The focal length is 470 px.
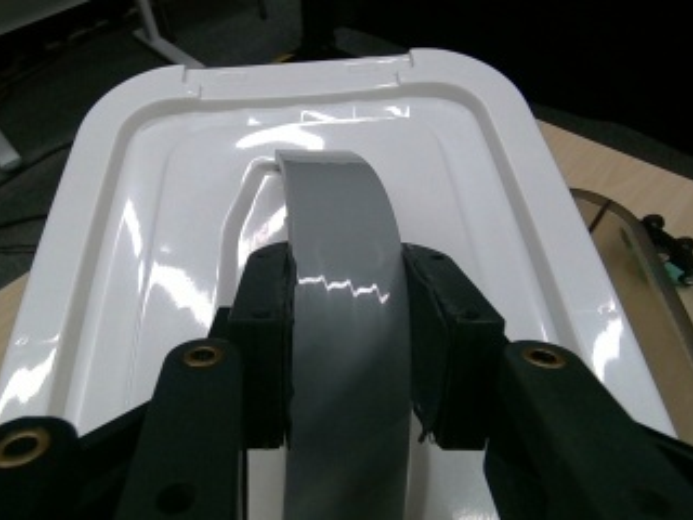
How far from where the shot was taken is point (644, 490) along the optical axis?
0.05 metres

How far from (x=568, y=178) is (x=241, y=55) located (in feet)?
5.69

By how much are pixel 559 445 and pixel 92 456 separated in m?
0.06

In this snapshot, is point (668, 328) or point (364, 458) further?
point (668, 328)

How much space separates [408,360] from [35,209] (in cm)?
159.1

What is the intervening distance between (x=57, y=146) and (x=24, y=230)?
39.7 centimetres

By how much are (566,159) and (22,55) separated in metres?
2.19

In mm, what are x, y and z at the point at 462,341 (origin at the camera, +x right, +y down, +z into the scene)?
(19, 13, 79)

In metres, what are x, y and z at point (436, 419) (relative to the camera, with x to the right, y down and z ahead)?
(0.015, 0.028, 0.083)

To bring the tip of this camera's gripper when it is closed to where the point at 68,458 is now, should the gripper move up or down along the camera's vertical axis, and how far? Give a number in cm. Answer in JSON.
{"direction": "down", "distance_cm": 1.7}

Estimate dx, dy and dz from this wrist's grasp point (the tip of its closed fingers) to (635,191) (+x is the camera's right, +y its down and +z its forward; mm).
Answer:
(278, -73, 362)

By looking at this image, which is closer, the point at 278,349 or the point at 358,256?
the point at 278,349

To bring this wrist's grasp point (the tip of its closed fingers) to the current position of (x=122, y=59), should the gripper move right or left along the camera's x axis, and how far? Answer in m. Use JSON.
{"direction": "left", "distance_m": 0.945}

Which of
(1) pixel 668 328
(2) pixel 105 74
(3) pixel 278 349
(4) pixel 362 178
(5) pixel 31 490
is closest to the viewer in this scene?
(5) pixel 31 490

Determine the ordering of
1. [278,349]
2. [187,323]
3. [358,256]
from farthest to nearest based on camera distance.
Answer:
[187,323], [358,256], [278,349]

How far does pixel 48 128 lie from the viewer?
5.275 feet

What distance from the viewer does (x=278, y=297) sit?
0.274 ft

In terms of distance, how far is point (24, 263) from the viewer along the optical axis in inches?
48.09

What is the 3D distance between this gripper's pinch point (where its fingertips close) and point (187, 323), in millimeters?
96

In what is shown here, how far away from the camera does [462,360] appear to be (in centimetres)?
7.9

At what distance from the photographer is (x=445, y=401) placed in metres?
0.08

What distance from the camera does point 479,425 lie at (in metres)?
0.08

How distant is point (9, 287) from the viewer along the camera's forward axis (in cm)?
40.5

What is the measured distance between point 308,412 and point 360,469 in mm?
15

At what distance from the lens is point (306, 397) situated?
88 millimetres

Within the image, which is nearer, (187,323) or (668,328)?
(187,323)

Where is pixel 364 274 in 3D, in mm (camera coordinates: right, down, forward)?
(4, 3, 102)
